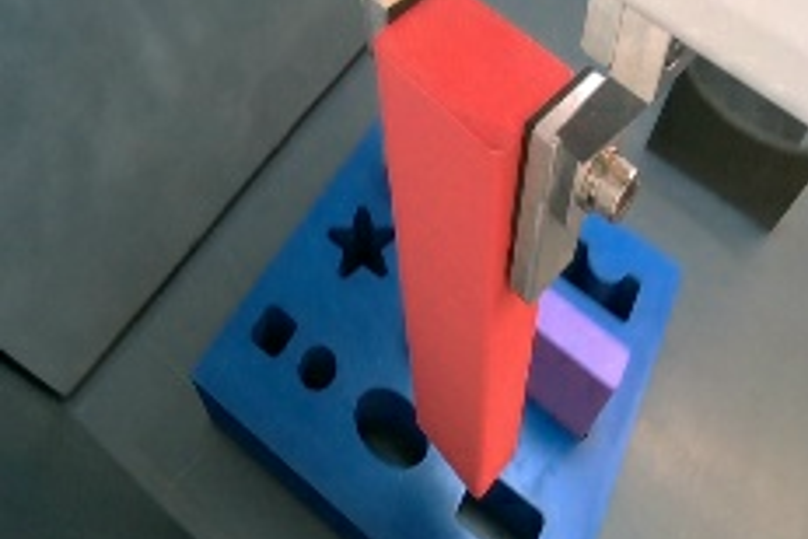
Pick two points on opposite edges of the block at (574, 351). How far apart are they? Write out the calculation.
Real span ≈ 5.1 cm
Endpoints: (536, 401), (596, 323)
Span in pixels = sqrt((596 - 536)^2 + (401 - 323)^2) = 98 px
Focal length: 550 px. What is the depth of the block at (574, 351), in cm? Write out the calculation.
Distance = focal length * real span / span in pixels = 550 * 5.1 / 98 = 28.6 cm
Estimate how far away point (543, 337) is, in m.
0.286
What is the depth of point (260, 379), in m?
0.314
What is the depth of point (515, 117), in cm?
11.0
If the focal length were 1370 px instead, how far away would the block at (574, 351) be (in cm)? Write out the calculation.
Distance = focal length * real span / span in pixels = 1370 * 5.1 / 98 = 71.3 cm
